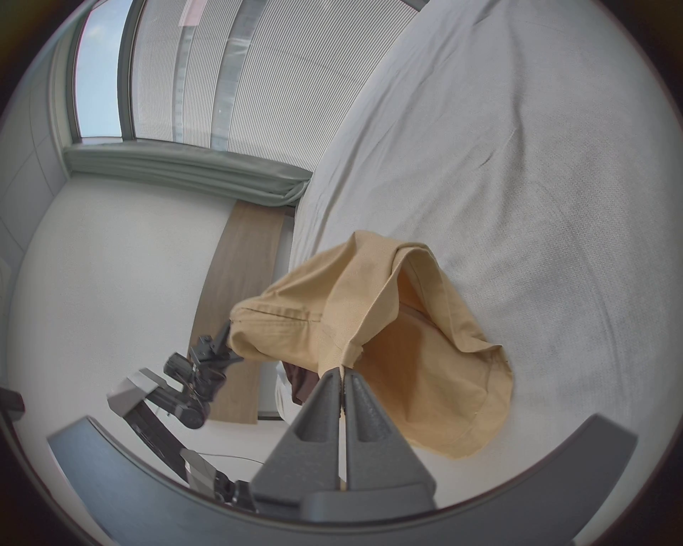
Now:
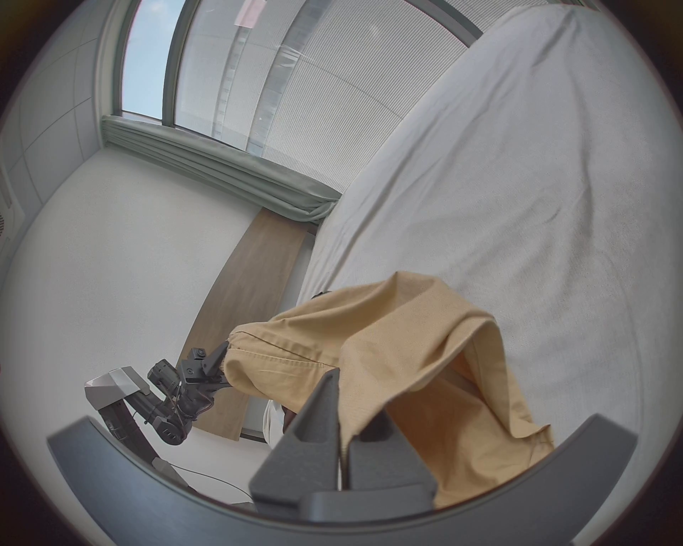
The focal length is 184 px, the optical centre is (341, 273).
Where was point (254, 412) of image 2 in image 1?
[266, 394]
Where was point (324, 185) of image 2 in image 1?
[294, 167]
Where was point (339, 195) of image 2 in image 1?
[310, 174]
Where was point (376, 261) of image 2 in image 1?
[348, 228]
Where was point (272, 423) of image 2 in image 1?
[284, 399]
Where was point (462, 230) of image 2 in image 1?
[413, 186]
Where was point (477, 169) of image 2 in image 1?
[423, 129]
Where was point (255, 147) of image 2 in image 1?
[219, 141]
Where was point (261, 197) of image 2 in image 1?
[235, 189]
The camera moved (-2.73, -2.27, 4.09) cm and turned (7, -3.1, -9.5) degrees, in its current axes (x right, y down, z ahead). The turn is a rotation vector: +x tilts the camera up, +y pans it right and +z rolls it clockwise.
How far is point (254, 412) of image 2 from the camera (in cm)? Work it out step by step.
Same point in image 1: (266, 394)
Lens distortion: too large to triangulate
Depth by eye: about 71.0 cm
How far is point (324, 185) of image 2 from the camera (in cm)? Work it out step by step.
Same point in image 1: (294, 167)
Lens distortion: too large to triangulate
Depth by eye: about 124.3 cm
